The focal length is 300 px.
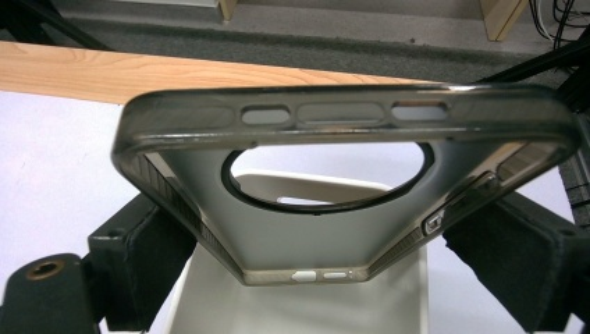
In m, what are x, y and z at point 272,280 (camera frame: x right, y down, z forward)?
(-0.011, 0.058, 0.156)

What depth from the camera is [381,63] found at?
4.091ft

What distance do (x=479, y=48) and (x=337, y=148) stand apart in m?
1.34

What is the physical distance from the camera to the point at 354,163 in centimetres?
25.3

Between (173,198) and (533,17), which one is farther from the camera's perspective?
(533,17)

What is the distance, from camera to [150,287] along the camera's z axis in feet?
0.24

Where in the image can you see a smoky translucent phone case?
(348, 230)

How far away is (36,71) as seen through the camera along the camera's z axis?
0.36 meters

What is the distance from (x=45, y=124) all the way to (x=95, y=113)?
0.05m

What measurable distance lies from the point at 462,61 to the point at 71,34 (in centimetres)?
157.5

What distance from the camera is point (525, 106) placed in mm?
47

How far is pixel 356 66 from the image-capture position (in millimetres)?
1249

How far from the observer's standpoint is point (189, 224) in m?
0.08

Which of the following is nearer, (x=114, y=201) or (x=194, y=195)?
(x=194, y=195)

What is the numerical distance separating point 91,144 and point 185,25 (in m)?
1.35

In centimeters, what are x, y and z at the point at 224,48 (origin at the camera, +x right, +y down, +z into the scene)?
(-30.7, -53.4, 134.0)

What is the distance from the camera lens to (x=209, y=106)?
0.157ft

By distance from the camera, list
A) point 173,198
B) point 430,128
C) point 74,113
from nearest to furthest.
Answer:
point 430,128, point 173,198, point 74,113
